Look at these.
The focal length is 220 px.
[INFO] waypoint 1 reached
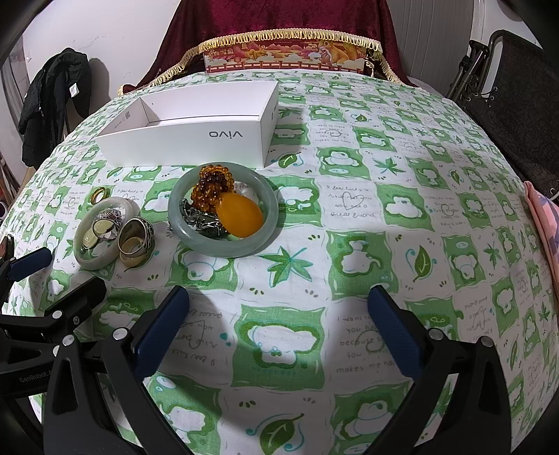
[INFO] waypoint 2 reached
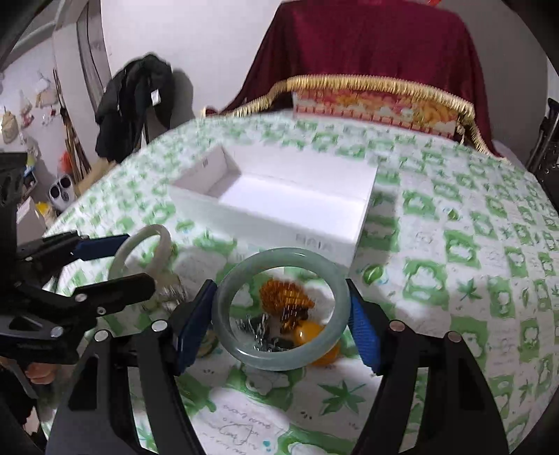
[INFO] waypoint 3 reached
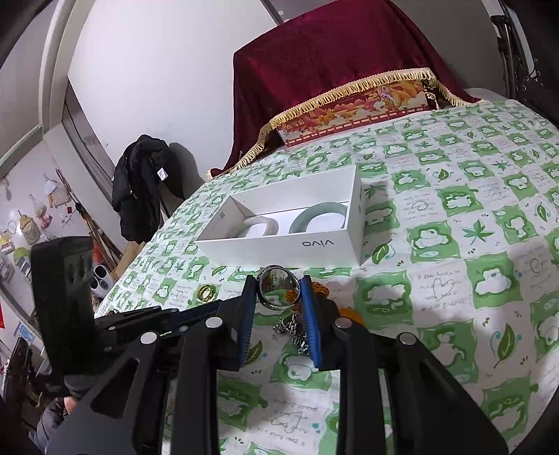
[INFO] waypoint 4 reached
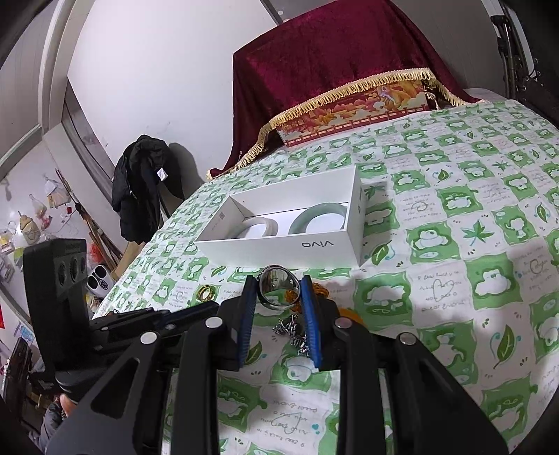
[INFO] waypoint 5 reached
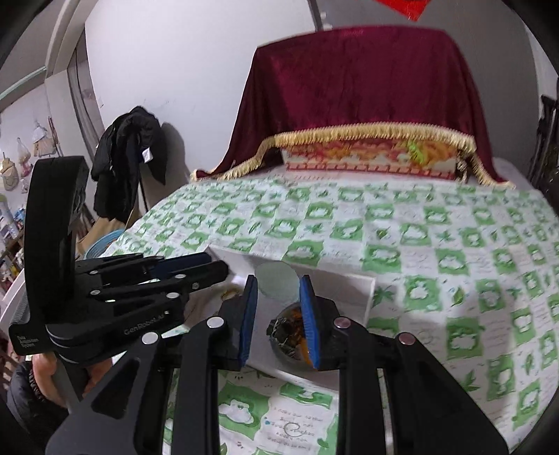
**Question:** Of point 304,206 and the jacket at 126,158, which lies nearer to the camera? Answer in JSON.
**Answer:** {"value": "point 304,206"}

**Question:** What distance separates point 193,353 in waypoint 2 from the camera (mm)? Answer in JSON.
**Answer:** {"value_mm": 73}

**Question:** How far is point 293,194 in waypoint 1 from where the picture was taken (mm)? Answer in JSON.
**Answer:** {"value_mm": 154}

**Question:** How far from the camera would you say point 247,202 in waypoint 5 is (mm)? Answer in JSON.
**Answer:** {"value_mm": 403}

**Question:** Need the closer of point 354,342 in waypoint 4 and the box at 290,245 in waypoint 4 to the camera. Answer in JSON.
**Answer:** {"value": "point 354,342 in waypoint 4"}

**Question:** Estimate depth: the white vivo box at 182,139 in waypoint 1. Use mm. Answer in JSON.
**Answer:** {"value_mm": 154}

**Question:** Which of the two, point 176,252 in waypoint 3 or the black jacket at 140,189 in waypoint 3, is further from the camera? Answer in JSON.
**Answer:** {"value": "black jacket at 140,189 in waypoint 3"}

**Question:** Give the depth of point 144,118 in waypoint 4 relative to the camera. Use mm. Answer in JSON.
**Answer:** {"value_mm": 941}

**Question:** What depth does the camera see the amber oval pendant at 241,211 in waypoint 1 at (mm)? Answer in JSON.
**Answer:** {"value_mm": 124}

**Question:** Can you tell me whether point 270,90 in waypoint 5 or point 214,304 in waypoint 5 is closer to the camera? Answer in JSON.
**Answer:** {"value": "point 214,304 in waypoint 5"}

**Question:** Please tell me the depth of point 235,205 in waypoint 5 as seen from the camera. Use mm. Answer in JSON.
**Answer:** {"value_mm": 413}

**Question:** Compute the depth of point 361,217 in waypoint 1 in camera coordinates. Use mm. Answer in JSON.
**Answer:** {"value_mm": 141}

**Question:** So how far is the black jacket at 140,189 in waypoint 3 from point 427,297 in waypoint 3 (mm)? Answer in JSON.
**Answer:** {"value_mm": 1147}

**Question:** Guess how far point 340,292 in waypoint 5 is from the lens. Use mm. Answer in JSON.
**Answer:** {"value_mm": 187}

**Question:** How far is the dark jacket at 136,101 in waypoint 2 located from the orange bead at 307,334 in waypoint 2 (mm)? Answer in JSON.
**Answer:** {"value_mm": 1090}

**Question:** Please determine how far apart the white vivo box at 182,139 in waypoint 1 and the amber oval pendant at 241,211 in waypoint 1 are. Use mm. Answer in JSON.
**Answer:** {"value_mm": 91}

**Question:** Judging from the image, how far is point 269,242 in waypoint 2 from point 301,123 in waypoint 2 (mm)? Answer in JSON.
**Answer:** {"value_mm": 309}

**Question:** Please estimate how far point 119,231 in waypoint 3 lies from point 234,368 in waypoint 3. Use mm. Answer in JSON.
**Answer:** {"value_mm": 2864}

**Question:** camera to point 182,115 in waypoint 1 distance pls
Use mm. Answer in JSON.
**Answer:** {"value_mm": 228}

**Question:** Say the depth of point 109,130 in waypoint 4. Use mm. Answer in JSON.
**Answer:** {"value_mm": 1098}

